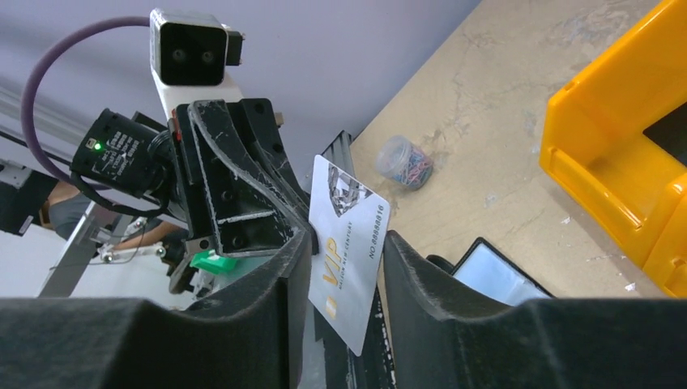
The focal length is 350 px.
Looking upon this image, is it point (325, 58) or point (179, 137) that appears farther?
point (325, 58)

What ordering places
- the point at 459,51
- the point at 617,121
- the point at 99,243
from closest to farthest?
the point at 617,121 < the point at 459,51 < the point at 99,243

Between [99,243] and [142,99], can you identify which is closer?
[142,99]

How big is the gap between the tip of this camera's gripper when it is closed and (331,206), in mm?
18

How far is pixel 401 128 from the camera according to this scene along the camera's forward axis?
0.580 meters

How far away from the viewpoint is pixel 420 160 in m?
0.464

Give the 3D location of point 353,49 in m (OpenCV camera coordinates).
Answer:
(0.006, -0.270, 0.629)

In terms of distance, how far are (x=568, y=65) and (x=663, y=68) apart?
12.4cm

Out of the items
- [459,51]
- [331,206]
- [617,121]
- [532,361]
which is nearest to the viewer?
[532,361]

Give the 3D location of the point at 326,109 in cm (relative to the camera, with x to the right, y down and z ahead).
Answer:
(-4.6, -18.1, 70.3)

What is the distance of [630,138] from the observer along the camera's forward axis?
0.283 m

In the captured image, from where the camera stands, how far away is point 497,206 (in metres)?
0.363

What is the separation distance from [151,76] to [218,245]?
534mm

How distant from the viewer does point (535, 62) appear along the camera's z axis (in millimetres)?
406

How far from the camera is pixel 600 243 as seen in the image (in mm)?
271

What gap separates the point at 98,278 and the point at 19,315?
2.999 m

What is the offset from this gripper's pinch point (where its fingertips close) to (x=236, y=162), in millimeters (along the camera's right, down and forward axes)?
(-65, -37, 55)

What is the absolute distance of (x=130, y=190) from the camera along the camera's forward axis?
0.889 feet

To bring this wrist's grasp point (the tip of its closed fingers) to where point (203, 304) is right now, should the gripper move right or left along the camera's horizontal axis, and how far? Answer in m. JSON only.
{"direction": "left", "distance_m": 0.028}

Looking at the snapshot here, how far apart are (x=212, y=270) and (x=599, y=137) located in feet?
2.885

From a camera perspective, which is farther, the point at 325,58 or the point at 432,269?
the point at 325,58

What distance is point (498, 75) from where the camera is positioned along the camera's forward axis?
448mm

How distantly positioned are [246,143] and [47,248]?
2836mm

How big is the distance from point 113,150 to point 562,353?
304 mm

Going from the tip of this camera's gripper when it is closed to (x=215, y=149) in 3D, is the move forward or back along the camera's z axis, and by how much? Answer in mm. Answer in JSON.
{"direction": "forward", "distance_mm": 58}

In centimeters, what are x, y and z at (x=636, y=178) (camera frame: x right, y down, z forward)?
(22.0, -1.7, 26.7)

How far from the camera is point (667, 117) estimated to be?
0.269 meters
